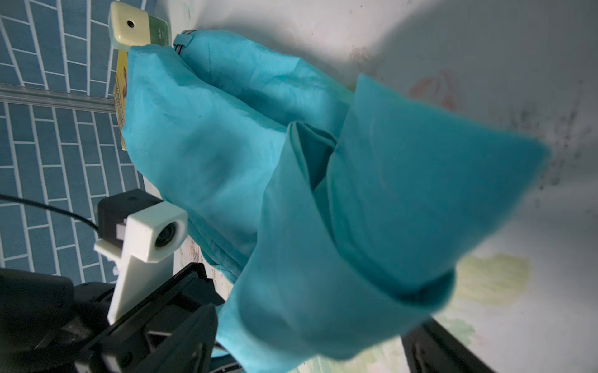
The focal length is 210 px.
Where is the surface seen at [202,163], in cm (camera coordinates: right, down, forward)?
(-10.1, -2.7, 21.6)

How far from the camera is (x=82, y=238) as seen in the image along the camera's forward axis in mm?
603

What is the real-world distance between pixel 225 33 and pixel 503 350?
1.021 ft

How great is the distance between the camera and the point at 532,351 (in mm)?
110

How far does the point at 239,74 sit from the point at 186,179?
0.119 metres

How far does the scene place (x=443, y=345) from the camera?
63 mm

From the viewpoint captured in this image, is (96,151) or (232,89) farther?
(96,151)

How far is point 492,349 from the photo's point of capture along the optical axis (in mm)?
122

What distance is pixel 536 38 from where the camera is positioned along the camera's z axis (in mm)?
97

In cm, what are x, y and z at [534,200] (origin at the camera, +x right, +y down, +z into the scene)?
(11.6, 0.4, 10.4)

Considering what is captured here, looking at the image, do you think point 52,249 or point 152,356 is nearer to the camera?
point 152,356

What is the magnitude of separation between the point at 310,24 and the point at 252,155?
0.115 m

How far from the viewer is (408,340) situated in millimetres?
78

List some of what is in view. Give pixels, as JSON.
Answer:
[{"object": "fabric", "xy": [388, 193]}]

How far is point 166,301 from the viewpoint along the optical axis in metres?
0.158

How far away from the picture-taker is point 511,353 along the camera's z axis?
116 mm

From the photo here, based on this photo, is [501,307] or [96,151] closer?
[501,307]

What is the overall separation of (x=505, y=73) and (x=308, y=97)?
0.110 meters
